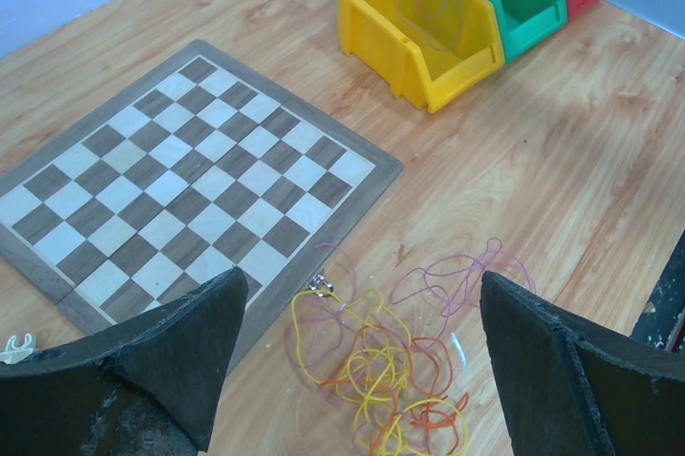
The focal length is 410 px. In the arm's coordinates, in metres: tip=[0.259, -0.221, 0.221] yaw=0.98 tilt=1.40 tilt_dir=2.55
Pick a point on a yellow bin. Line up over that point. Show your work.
Yellow bin: at (451, 52)
Where the gripper would land: (356, 379)
Gap right in the image ≈ 0.111 m
Gap up in the image ≈ 0.386 m
Image right, in the arm's axes = (cos(yaw), sin(yaw)) = (cos(0.98), sin(0.98)) = (0.557, 0.830)
Image up, in the arm's axes = (-sin(yaw), cos(yaw)) = (-0.830, 0.557)
Move = gap right × image right + gap up × image up = 0.111 × (0.557, 0.830) + 0.386 × (-0.830, 0.557) = (-0.259, 0.307) m
Goal = tip + move = (0.259, -0.221) + (-0.259, 0.307) = (0.000, 0.086) m
Length of the move = √((-0.259)² + 0.307²) = 0.402 m
Lined up already (within 0.02 m)? 0.402 ≥ 0.02, so no
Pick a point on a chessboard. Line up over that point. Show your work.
Chessboard: at (207, 176)
Where the gripper would land: (356, 379)
Gap right in the image ≈ -0.142 m
Gap up in the image ≈ 0.173 m
Image right, in the arm's axes = (cos(yaw), sin(yaw)) = (cos(0.98), sin(0.98)) = (0.557, 0.830)
Image up, in the arm's axes = (-sin(yaw), cos(yaw)) = (-0.830, 0.557)
Move = gap right × image right + gap up × image up = -0.142 × (0.557, 0.830) + 0.173 × (-0.830, 0.557) = (-0.223, -0.021) m
Goal = tip + move = (0.259, -0.221) + (-0.223, -0.021) = (0.036, -0.242) m
Length of the move = √((-0.223)² + (-0.021)²) = 0.224 m
Lined up already (within 0.02 m)? 0.224 ≥ 0.02, so no
